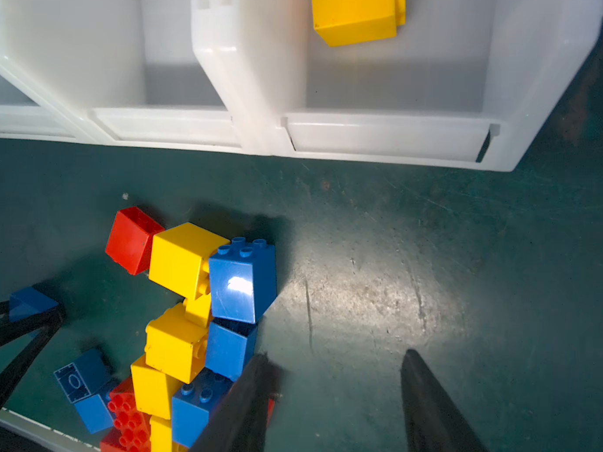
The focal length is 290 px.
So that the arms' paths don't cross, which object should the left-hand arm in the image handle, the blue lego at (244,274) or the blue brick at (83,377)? the blue brick
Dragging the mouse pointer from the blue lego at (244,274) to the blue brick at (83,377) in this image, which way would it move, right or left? left
